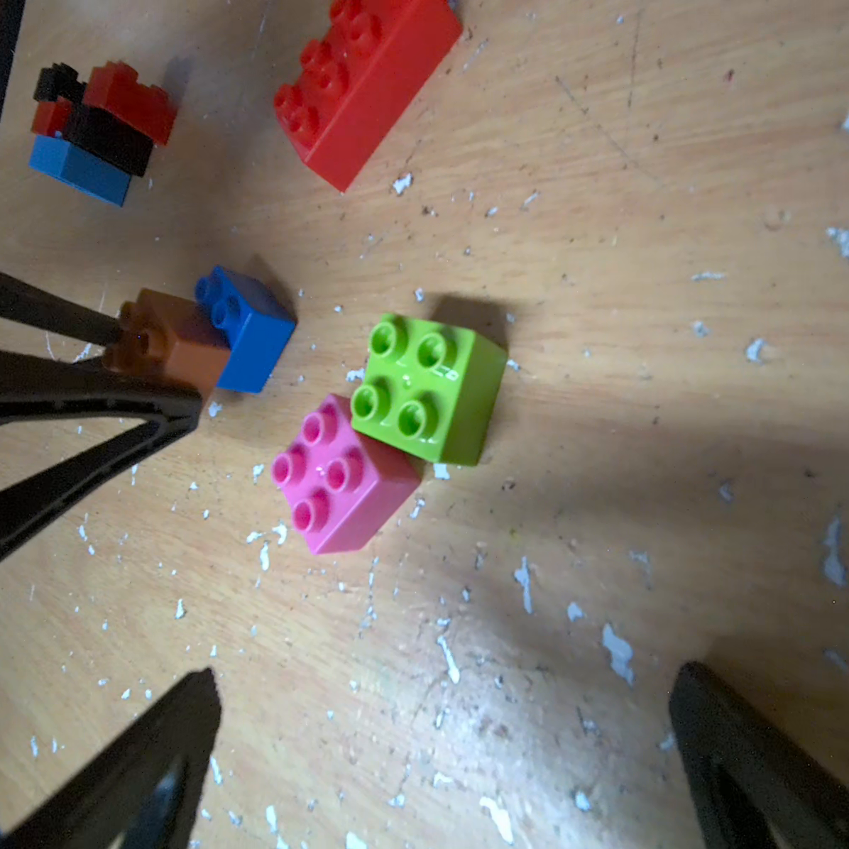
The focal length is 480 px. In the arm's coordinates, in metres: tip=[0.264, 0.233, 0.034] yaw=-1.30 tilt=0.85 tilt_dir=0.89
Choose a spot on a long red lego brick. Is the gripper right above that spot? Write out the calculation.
Long red lego brick: at (384, 45)
Spot straight below the gripper: (497, 660)
Gap right in the image ≈ -0.023 m
Gap up in the image ≈ 0.166 m
Image right, in the arm's axes = (cos(yaw), sin(yaw)) = (cos(-1.30), sin(-1.30)) = (0.267, -0.964)
Image up, in the arm's axes = (-sin(yaw), cos(yaw)) = (0.964, 0.267)
Move = gap right × image right + gap up × image up = -0.023 × (0.267, -0.964) + 0.166 × (0.964, 0.267) = (0.154, 0.066) m
New position = tip + move = (0.264, 0.233) + (0.154, 0.066) = (0.418, 0.299) m
Length of the move = √(0.154² + 0.066²) = 0.168 m
Lined up (within 0.02 m)? 0.168 ≥ 0.02, so no
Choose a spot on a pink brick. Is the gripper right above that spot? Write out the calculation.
Pink brick: at (346, 480)
Spot straight below the gripper: (497, 660)
Gap right in the image ≈ -0.029 m
Gap up in the image ≈ 0.041 m
Image right, in the arm's axes = (cos(yaw), sin(yaw)) = (cos(-1.30), sin(-1.30)) = (0.267, -0.964)
Image up, in the arm's axes = (-sin(yaw), cos(yaw)) = (0.964, 0.267)
Move = gap right × image right + gap up × image up = -0.029 × (0.267, -0.964) + 0.041 × (0.964, 0.267) = (0.032, 0.039) m
New position = tip + move = (0.264, 0.233) + (0.032, 0.039) = (0.296, 0.272) m
Length of the move = √(0.032² + 0.039²) = 0.050 m
Lined up (within 0.02 m)? 0.050 ≥ 0.02, so no
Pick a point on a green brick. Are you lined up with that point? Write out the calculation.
Green brick: at (436, 368)
Spot straight below the gripper: (497, 660)
Gap right in the image ≈ -0.002 m
Gap up in the image ≈ 0.065 m
Image right, in the arm's axes = (cos(yaw), sin(yaw)) = (cos(-1.30), sin(-1.30)) = (0.267, -0.964)
Image up, in the arm's axes = (-sin(yaw), cos(yaw)) = (0.964, 0.267)
Move = gap right × image right + gap up × image up = -0.002 × (0.267, -0.964) + 0.065 × (0.964, 0.267) = (0.062, 0.019) m
New position = tip + move = (0.264, 0.233) + (0.062, 0.019) = (0.326, 0.252) m
Length of the move = √(0.062² + 0.019²) = 0.065 m
Lined up (within 0.02 m)? 0.065 ≥ 0.02, so no
